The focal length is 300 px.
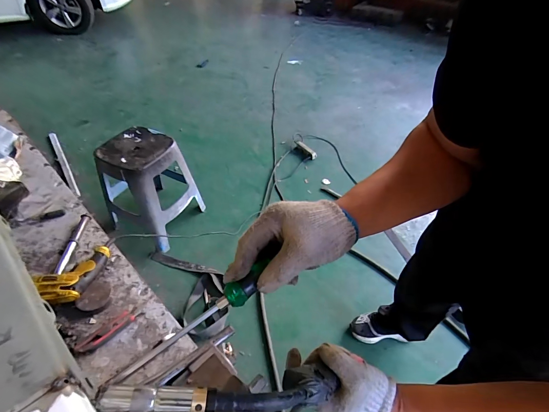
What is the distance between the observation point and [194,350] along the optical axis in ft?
2.29

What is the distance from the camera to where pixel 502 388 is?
369 mm

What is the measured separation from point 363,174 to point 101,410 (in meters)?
1.92

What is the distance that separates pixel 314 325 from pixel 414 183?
105.4 centimetres

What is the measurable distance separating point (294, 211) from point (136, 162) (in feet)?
3.69

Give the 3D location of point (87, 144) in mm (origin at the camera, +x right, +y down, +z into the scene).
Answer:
(-1312, -434, 2114)

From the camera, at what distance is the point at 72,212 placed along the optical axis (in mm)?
965

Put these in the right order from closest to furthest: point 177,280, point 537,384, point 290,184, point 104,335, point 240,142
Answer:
1. point 537,384
2. point 104,335
3. point 177,280
4. point 290,184
5. point 240,142

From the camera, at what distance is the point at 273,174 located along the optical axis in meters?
1.94

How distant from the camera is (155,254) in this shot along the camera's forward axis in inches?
58.12

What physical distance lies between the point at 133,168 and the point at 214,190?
2.036 ft

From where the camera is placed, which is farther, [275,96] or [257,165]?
[275,96]

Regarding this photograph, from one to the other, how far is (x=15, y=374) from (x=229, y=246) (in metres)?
1.31

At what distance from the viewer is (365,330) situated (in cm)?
121.1

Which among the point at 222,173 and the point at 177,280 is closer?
the point at 177,280

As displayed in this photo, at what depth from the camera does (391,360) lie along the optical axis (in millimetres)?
1205

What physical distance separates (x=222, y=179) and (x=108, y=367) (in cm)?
134.2

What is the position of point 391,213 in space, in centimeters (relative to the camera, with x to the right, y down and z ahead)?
(14.8, 0.9, 37.9)

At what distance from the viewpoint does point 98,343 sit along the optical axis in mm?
679

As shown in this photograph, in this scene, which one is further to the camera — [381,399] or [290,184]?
[290,184]

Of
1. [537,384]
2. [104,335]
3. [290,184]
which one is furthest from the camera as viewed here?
[290,184]

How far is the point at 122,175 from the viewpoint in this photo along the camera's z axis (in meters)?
1.24

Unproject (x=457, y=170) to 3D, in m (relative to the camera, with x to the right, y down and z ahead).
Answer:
(0.231, -0.045, 0.379)
